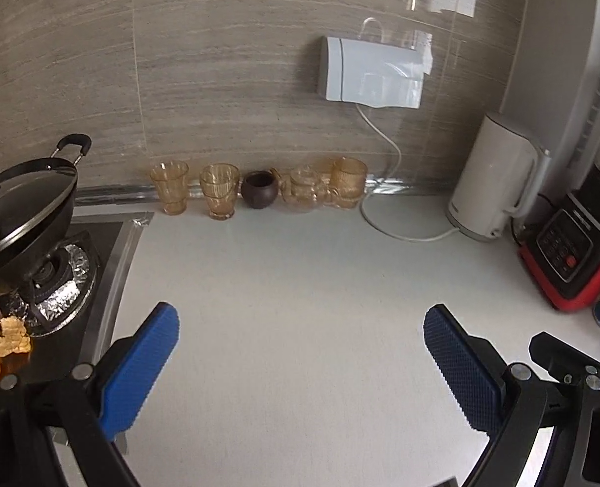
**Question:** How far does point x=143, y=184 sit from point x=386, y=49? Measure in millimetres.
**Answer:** 552 mm

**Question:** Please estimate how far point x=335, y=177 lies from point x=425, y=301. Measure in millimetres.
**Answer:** 294 mm

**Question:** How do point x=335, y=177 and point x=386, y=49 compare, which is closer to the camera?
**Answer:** point x=386, y=49

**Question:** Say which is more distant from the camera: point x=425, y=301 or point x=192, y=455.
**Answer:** point x=425, y=301

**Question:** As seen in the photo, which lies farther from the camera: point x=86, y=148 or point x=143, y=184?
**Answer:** point x=143, y=184

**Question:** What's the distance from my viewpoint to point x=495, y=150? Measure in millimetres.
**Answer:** 478 mm

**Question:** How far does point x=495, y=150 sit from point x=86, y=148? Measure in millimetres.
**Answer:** 759 mm

